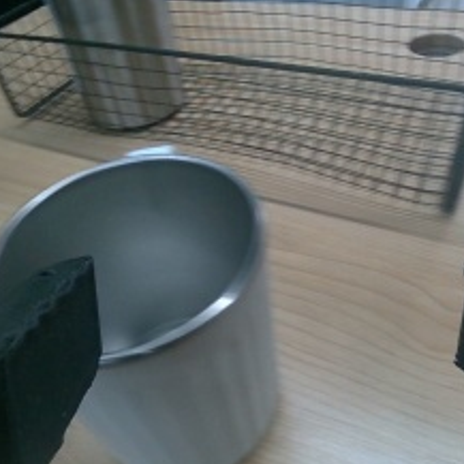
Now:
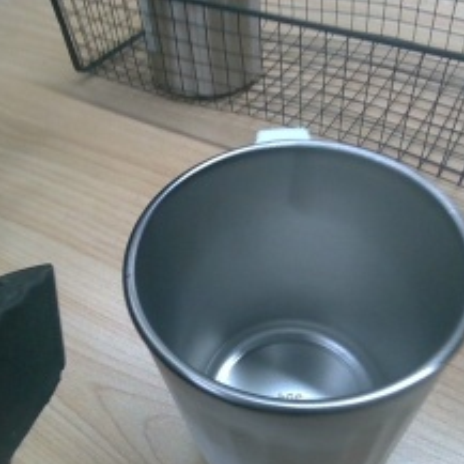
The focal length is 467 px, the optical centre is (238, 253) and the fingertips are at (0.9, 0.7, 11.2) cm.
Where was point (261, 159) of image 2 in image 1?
[117, 174]
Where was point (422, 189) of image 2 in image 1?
[235, 185]
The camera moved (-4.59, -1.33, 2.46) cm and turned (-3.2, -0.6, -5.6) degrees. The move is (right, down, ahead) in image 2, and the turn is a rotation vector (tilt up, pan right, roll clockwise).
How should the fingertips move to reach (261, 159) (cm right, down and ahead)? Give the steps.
In image 1: (117, 174)
Lens distortion: small
Without the rotation = (117, 174) rotated by (3.2, 0.6, 5.6) degrees = (130, 136)
Shift in x = 130 - 261 = -131 px
Pixels from centre = 130 - 238 = -108 px
Depth = (focal length · move right - pixels from centre · move ahead) / shift = (467 · (-4.59) - (-108) · 2.46) / (-131) = (-2143.53 - (-265.68)) / (-131) = -1877.85 / (-131) = 14.3 cm
Right of the camera = (x - centre x) · depth / focal length = (261 - 238) · 14.3 / 467 = 0.7 cm
Down from the camera = (y - centre y) · depth / focal length = (159 - 253) · 14.3 / 467 = -2.9 cm
From the fingertips = (right, down, depth) - fingertips = (0.7, -2.9, 14.3) - (0.9, 0.7, 11.2) = (-0.2, -3.6, 3.1) cm
If I closed now, would that point be between the fingertips? no
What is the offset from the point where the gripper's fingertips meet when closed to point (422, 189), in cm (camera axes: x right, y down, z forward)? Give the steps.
In image 1: (235, 185)
Lens distortion: small
Without the rotation = (235, 185) rotated by (3.2, 0.6, 5.6) degrees = (248, 158)
Shift in x = 248 - 422 = -174 px
Pixels from centre = 248 - 238 = 10 px
Depth = (focal length · move right - pixels from centre · move ahead) / shift = (467 · (-4.59) - 10 · 2.46) / (-174) = (-2143.53 - 24.6) / (-174) = -2168.13 / (-174) = 12.5 cm
Right of the camera = (x - centre x) · depth / focal length = (422 - 238) · 12.5 / 467 = 4.9 cm
Down from the camera = (y - centre y) · depth / focal length = (189 - 253) · 12.5 / 467 = -1.7 cm
From the fingertips = (right, down, depth) - fingertips = (4.9, -1.7, 12.5) - (0.9, 0.7, 11.2) = (4.0, -2.4, 1.3) cm
If I closed now, would that point be between the fingertips? no
